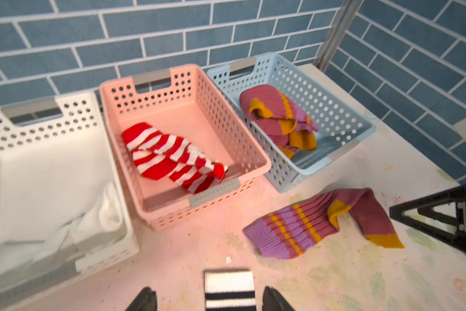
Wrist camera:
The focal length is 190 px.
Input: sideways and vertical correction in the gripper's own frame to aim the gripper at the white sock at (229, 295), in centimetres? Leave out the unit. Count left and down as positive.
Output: (-2.9, 17.5)
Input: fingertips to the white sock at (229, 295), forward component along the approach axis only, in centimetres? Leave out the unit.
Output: 11.4
